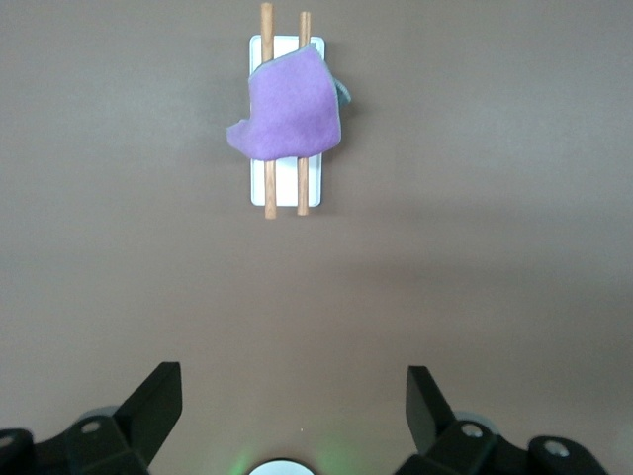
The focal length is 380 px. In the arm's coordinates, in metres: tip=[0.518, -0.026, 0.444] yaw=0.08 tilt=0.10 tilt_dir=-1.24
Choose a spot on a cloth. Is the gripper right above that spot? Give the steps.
Cloth: pixel (295, 93)
Where the gripper would land: (305, 230)
Gap right in the image ~ -0.005 m
Gap up in the image ~ 0.177 m
Image right, in the arm's axes = (cos(yaw), sin(yaw)) = (cos(0.08), sin(0.08)) = (0.997, 0.080)
Image up, in the arm's axes = (-sin(yaw), cos(yaw)) = (-0.080, 0.997)
Move = gap right * image right + gap up * image up = -0.005 * (0.997, 0.080) + 0.177 * (-0.080, 0.997) = (-0.019, 0.176) m
Target = tip + move = (0.518, -0.026) + (-0.019, 0.176) = (0.499, 0.150) m
Distance to move = sqrt((-0.019)**2 + 0.176**2) = 0.177 m
Lined up (within 0.02 m)? 0.177 >= 0.02, so no
